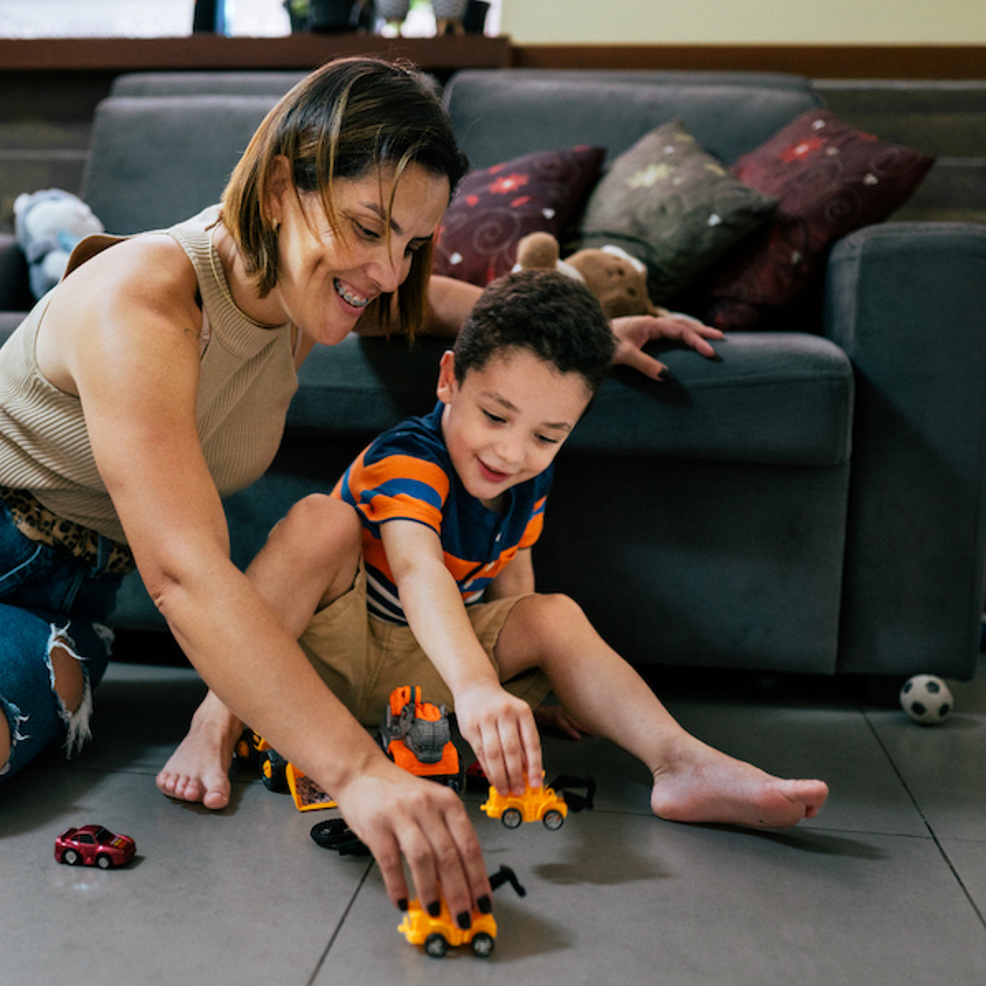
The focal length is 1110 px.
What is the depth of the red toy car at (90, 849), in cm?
93.7
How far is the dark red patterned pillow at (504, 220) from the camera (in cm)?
179.1
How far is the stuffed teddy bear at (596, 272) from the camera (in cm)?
151.3
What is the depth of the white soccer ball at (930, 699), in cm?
136.9
